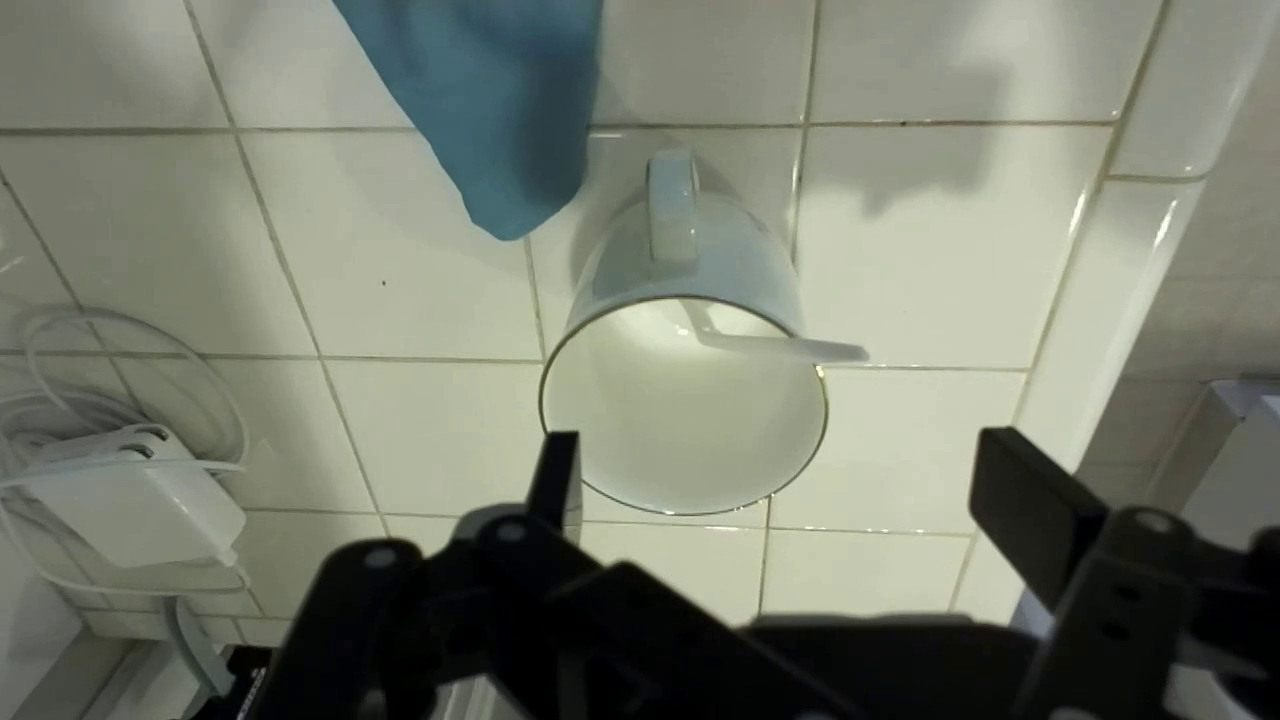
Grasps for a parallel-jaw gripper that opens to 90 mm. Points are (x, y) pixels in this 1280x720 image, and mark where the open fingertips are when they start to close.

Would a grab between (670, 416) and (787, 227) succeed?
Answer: Yes

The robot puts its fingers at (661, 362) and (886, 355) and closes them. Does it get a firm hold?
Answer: Yes

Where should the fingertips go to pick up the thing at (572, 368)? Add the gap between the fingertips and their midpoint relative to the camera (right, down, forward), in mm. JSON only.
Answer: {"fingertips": [[569, 251], [863, 255]], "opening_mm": 90, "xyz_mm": [21, -34, 225]}

